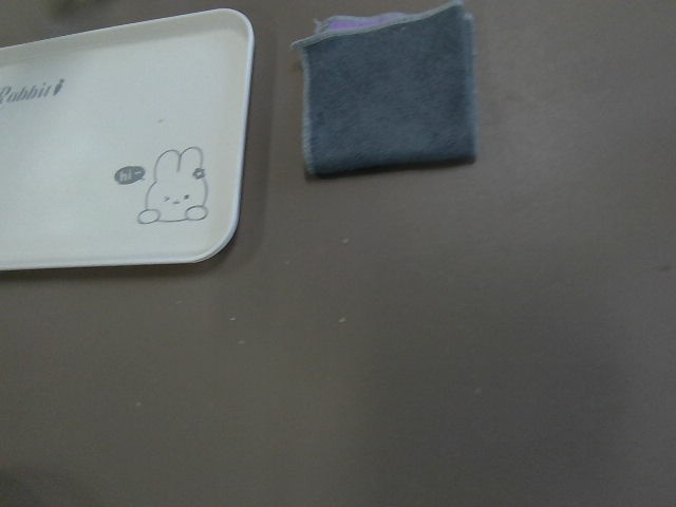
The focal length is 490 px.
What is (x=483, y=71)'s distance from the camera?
35.5 centimetres

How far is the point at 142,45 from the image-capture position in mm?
437

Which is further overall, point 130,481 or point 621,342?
point 130,481

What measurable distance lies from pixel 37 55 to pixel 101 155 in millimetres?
148

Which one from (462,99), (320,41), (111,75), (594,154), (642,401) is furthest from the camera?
(111,75)

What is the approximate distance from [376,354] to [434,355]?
3.7 cm

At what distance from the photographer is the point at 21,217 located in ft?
1.354

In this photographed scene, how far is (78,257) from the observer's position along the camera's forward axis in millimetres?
385

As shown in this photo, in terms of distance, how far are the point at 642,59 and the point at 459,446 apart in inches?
11.14

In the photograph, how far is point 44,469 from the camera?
345 millimetres

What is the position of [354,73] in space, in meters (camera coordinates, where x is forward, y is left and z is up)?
(0.368, -0.011, 0.134)

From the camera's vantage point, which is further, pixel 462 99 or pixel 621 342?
pixel 462 99

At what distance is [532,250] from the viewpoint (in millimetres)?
311

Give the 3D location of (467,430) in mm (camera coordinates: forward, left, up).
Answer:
(290, -76, -106)

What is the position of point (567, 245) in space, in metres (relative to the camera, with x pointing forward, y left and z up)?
(0.307, -0.144, 0.004)

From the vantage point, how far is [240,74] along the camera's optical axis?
400mm

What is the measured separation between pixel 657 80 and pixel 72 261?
1.449 feet

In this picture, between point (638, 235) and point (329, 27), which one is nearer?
point (638, 235)

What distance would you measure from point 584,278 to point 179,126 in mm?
323

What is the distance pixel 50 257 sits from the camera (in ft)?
1.285

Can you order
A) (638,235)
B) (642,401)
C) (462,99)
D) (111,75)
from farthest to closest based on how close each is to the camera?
(111,75) → (462,99) → (638,235) → (642,401)

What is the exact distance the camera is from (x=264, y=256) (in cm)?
35.3

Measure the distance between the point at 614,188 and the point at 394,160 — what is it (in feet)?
0.465
